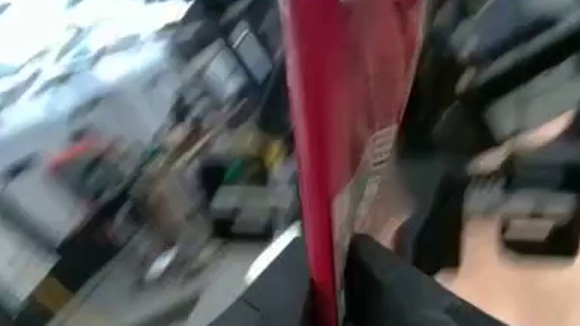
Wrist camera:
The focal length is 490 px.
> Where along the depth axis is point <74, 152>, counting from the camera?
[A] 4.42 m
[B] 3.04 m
[A]
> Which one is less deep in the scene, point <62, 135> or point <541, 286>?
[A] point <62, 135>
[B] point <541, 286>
[B]
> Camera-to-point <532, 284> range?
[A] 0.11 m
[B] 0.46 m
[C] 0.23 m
[B]
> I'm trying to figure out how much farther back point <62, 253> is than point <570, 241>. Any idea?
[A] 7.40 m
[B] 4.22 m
[B]
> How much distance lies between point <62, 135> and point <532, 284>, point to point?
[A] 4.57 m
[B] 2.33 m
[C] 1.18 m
[A]
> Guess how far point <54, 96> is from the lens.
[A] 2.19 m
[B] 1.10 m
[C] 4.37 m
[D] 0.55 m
[C]
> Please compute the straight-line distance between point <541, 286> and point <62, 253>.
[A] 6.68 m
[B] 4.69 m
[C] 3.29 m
[B]
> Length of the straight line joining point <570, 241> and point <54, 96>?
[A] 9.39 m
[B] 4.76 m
[B]
